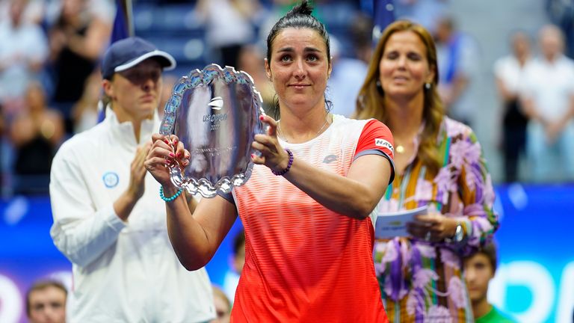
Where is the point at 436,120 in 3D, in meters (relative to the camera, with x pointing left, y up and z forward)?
(-0.71, 0.20, 9.22)

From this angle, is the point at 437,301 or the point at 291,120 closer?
the point at 291,120

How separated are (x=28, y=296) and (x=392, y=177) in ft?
20.6

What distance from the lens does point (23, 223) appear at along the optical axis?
1492 centimetres

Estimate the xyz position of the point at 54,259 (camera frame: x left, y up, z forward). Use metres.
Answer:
(1.74, -0.74, 14.45)

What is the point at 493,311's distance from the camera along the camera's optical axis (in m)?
10.5

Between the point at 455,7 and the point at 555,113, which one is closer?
the point at 555,113

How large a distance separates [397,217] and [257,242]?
84.9 inches

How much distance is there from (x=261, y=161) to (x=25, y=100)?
1487cm

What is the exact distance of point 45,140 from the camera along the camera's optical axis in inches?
689

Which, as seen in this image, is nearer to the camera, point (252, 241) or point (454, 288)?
point (252, 241)

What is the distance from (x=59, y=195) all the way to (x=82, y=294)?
470mm

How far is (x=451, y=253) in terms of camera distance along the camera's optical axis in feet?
29.3

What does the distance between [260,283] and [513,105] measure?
39.7ft

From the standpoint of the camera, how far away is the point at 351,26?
20.4 metres

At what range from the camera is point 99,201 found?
8.82 m

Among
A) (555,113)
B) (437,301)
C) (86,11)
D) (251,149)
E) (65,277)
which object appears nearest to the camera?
(251,149)

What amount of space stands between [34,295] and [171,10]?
1380 centimetres

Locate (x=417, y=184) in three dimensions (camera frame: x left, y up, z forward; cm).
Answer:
(-61, -11, 898)

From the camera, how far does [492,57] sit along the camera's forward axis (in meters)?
23.2

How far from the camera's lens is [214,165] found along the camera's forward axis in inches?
235

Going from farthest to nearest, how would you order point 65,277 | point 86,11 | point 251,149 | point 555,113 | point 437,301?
1. point 86,11
2. point 555,113
3. point 65,277
4. point 437,301
5. point 251,149

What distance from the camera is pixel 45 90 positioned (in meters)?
21.4
